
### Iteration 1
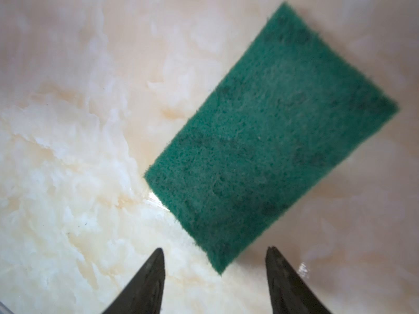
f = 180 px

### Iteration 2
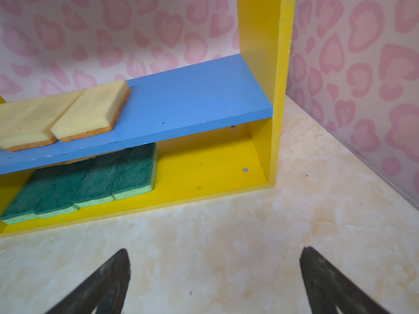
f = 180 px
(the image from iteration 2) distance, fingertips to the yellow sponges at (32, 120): 30.6 cm
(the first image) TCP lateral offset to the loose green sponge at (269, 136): right 3.1 cm
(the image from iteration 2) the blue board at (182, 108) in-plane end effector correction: left 3.9 cm and up 3.7 cm
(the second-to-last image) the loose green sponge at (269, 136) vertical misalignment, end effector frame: up 5.5 cm
